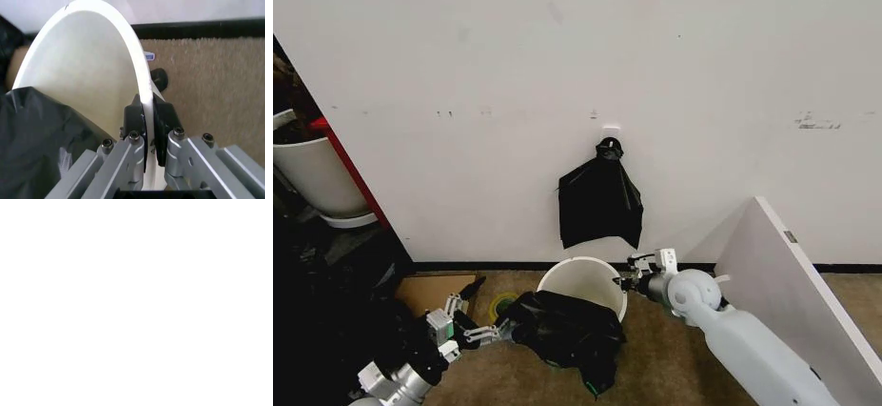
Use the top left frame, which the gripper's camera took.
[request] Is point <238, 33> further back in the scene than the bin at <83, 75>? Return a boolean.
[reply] True
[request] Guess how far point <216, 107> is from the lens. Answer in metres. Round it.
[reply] Point <216, 107> sits about 0.35 m away.
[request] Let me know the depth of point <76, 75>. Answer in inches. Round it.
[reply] Depth: 9 in.
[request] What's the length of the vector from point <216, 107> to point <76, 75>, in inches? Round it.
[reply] My estimate is 13 in.
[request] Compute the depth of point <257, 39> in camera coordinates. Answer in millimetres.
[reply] The depth is 339 mm.
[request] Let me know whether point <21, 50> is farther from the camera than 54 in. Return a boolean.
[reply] False
